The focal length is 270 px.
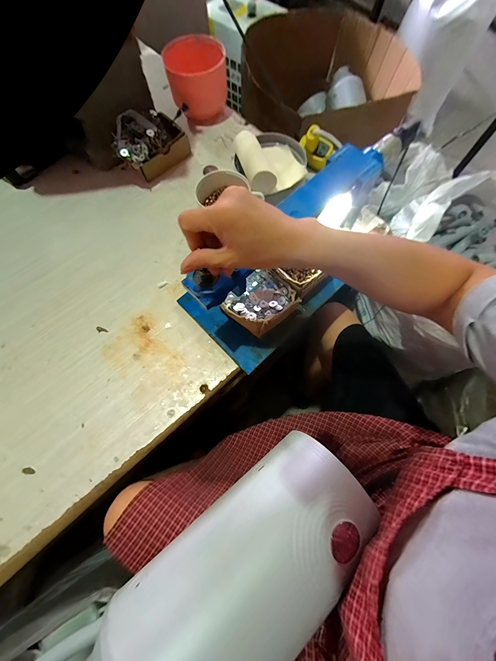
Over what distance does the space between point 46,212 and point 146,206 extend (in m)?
0.231

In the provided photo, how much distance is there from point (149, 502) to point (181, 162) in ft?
2.348

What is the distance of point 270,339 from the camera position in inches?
39.80

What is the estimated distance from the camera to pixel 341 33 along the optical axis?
1.061 metres

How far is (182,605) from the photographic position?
0.253 meters

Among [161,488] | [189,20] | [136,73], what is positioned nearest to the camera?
[161,488]

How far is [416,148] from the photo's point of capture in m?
0.868

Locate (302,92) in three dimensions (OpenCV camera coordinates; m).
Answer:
(0.274, -1.188, 1.350)

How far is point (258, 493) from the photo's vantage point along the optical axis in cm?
31.3

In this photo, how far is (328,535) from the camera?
11.40 inches

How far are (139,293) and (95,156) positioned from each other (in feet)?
1.200

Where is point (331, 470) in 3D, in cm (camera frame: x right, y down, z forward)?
(9.9, 16.5, 32.0)

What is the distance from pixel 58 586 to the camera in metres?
0.567

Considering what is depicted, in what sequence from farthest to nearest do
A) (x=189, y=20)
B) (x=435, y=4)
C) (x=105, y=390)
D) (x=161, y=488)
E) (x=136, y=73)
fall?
(x=435, y=4) → (x=189, y=20) → (x=136, y=73) → (x=105, y=390) → (x=161, y=488)

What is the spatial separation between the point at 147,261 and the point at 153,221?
103mm

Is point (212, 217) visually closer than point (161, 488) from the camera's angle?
Yes

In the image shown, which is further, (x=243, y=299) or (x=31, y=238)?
(x=31, y=238)

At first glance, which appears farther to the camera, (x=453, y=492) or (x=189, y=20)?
(x=189, y=20)

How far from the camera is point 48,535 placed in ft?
1.377

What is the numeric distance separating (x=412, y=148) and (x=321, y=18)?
692 millimetres

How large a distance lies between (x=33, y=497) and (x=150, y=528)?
211 mm

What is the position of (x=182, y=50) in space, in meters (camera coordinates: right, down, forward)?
(-0.151, -0.647, 0.625)

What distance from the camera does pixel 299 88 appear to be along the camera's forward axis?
4.380 ft
